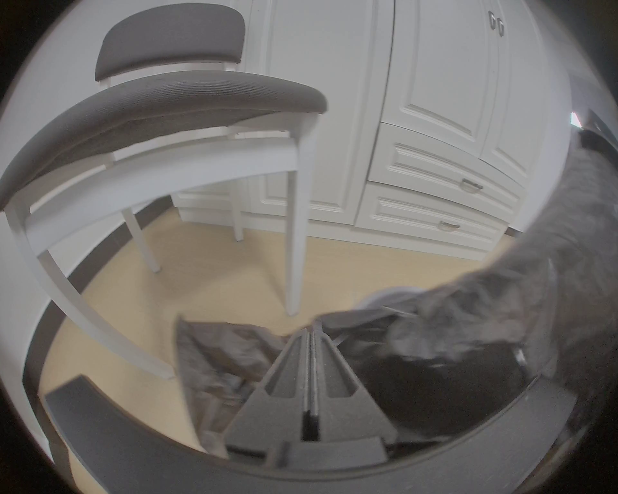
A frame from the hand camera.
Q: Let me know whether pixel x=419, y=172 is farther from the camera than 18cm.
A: yes
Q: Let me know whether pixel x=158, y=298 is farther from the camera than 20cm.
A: yes
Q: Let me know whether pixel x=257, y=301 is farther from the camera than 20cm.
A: yes
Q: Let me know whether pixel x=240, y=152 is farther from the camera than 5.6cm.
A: yes
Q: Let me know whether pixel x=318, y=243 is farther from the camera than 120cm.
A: no
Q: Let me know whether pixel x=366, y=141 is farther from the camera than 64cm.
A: no
